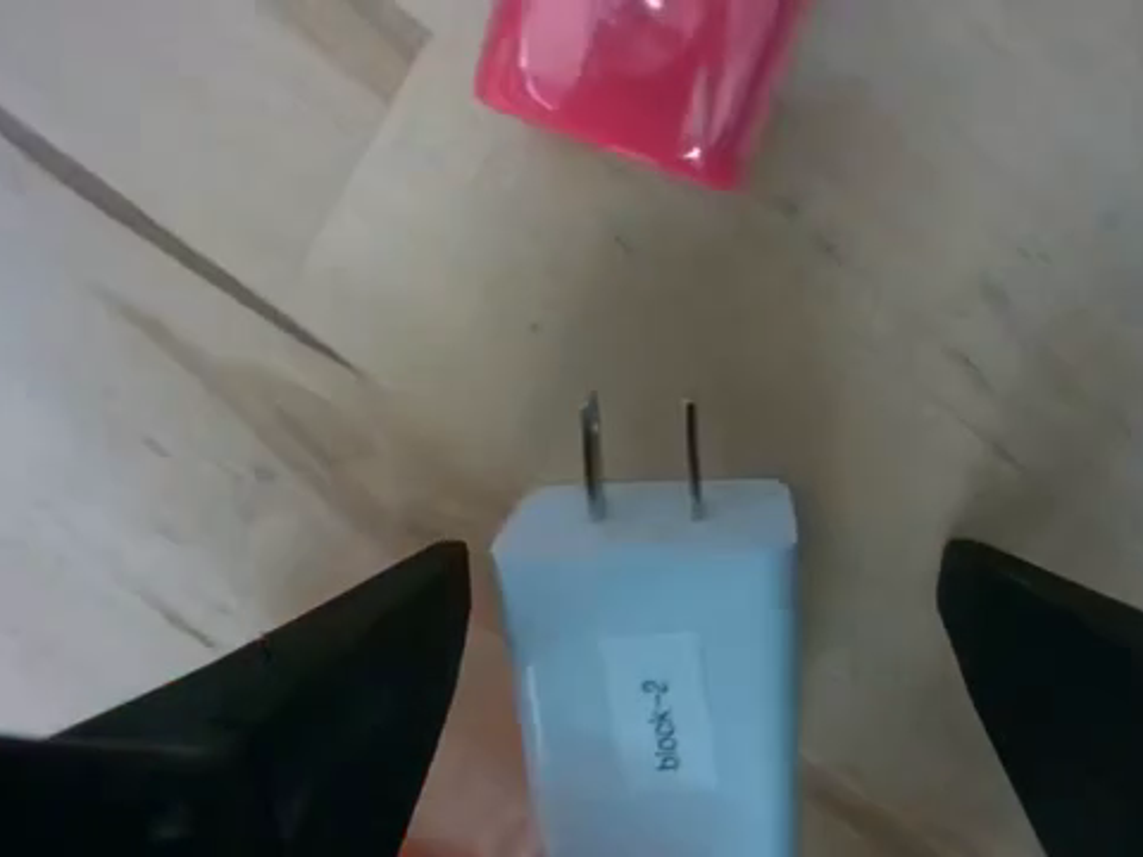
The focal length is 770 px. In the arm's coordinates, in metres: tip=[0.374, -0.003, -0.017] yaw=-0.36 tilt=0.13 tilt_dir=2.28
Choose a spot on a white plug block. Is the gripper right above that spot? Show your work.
White plug block: pixel (648, 632)
Spot straight below the gripper: (714, 569)
Error right in the image ≈ -0.006 m
Error up in the image ≈ 0.004 m
Image right, in the arm's axes = (cos(yaw), sin(yaw)) = (cos(-0.36), sin(-0.36)) = (0.936, -0.352)
Image up, in the arm's axes = (-sin(yaw), cos(yaw)) = (0.352, 0.936)
Move = error right × image right + error up × image up = -0.006 × (0.936, -0.352) + 0.004 × (0.352, 0.936) = (-0.004, 0.006) m
New position = tip + move = (0.374, -0.003) + (-0.004, 0.006) = (0.370, 0.003) m
Distance to move = √((-0.004)² + 0.006²) = 0.007 m
Lined up (within 0.02 m)? 0.007 < 0.02, so yes
